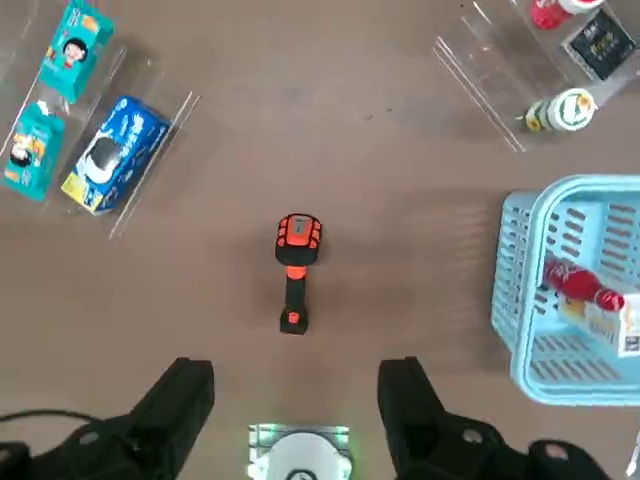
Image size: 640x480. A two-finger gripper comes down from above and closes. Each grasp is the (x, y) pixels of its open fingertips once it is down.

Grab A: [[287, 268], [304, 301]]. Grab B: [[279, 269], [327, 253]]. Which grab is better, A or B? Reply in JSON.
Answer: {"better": "B", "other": "too_narrow"}

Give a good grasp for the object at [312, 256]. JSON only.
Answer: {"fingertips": [[280, 275], [311, 276]]}

